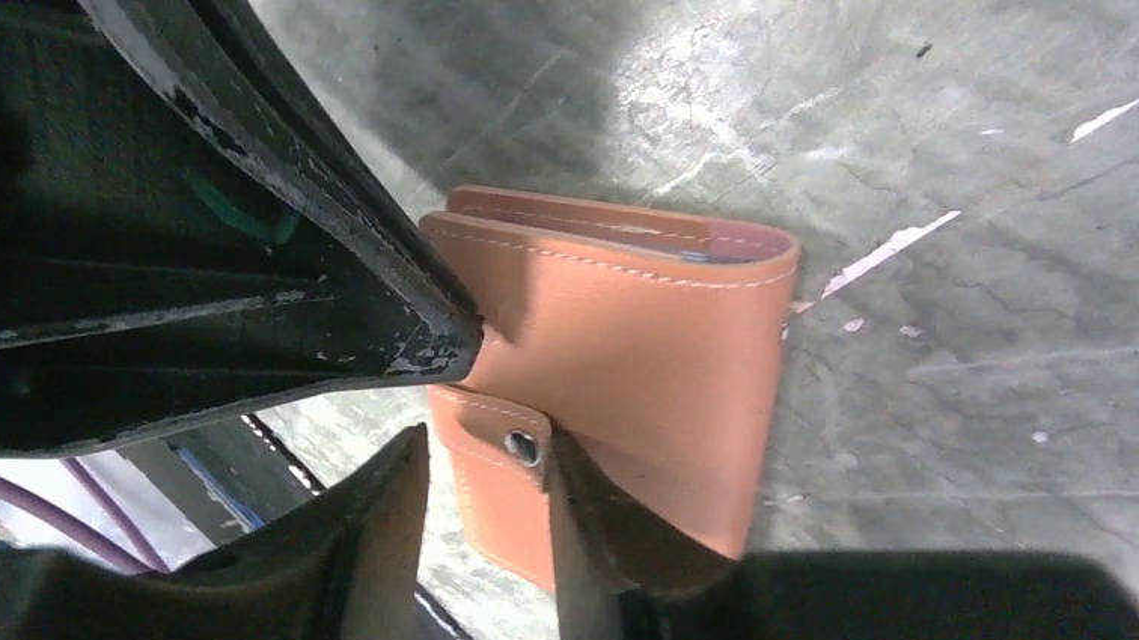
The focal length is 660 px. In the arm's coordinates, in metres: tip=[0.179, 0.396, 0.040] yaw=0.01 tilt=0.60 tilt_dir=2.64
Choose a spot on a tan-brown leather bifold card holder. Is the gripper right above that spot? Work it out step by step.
Tan-brown leather bifold card holder: pixel (635, 297)
Going straight down, the gripper lands at: (499, 426)
Offset right in the picture ≈ 0.028 m
Offset up in the picture ≈ 0.042 m
Picture right, in the arm's axes = (cos(yaw), sin(yaw)) = (cos(0.01), sin(0.01)) = (1.000, 0.010)
Picture up, in the arm's axes = (-sin(yaw), cos(yaw)) = (-0.010, 1.000)
Move = offset right · picture right + offset up · picture up = 0.028 · (1.000, 0.010) + 0.042 · (-0.010, 1.000) = (0.028, 0.042) m
Goal = tip + move = (0.179, 0.396) + (0.028, 0.042) = (0.207, 0.438) m
Length of the move = √(0.028² + 0.042²) = 0.050 m
Lined up (within 0.02 m)? 0.050 ≥ 0.02, so no
